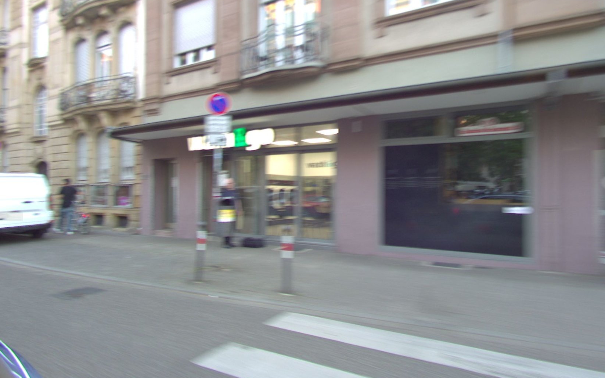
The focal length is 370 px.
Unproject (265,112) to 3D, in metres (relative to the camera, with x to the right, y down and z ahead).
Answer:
(-0.80, -1.63, 8.08)

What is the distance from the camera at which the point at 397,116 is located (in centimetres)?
756

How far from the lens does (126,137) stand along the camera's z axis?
11378mm

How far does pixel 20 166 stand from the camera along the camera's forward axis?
55.1 ft

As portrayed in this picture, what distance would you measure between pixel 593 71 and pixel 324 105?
14.3 ft

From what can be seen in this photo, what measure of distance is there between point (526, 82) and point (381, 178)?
10.2 feet

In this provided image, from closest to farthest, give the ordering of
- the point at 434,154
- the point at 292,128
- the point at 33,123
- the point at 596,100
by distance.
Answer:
the point at 596,100 < the point at 434,154 < the point at 292,128 < the point at 33,123

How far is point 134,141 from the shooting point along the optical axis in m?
11.8

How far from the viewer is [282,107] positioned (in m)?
7.69

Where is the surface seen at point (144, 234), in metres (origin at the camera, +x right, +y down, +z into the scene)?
(-5.03, 1.43, 11.89)

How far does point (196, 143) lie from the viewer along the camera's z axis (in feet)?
32.9

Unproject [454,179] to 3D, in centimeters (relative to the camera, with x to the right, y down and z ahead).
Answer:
(294, -19, 698)

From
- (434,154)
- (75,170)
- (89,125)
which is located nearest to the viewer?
(434,154)

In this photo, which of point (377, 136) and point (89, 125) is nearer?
point (377, 136)

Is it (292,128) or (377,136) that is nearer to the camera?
(377,136)

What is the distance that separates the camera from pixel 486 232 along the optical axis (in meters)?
6.68

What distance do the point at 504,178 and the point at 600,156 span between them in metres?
6.90

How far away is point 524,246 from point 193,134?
8600mm

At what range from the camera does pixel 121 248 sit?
366 inches

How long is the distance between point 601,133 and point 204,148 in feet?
27.8

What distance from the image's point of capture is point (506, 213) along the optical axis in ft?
21.3

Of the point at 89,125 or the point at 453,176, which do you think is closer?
the point at 453,176

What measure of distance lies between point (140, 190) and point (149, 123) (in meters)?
3.04
